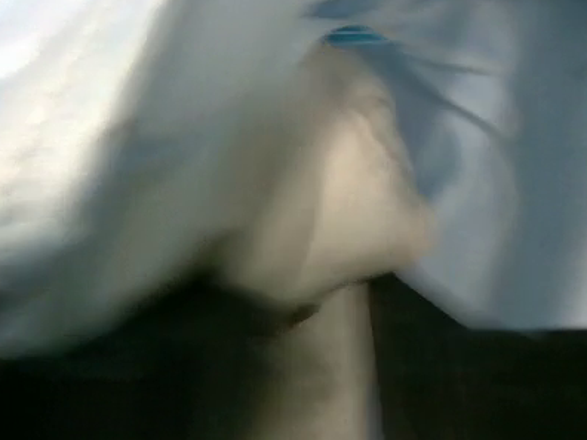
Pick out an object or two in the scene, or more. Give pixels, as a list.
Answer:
- pillow (340, 200)

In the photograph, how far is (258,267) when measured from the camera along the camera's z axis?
0.12 m

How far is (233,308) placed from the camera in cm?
10.4

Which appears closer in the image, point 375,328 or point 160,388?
point 160,388

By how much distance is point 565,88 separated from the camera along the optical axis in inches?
7.16

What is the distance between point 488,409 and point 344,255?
0.318 feet

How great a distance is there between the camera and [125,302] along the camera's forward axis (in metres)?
0.11

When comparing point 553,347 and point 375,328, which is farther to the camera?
point 375,328

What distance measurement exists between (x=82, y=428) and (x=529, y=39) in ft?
0.57

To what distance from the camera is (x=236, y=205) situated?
12.3 cm

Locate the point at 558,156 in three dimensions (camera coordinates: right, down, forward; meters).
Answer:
(0.087, -0.021, 0.183)

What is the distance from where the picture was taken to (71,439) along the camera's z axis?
5.1cm

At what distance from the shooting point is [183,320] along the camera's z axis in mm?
90

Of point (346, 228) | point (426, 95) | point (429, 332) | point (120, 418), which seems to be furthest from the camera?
point (426, 95)

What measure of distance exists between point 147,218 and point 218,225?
0.01m

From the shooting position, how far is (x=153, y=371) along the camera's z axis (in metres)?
0.07

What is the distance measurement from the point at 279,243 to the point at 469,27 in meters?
0.10

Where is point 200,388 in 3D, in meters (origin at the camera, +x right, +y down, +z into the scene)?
(-0.012, 0.023, 0.081)
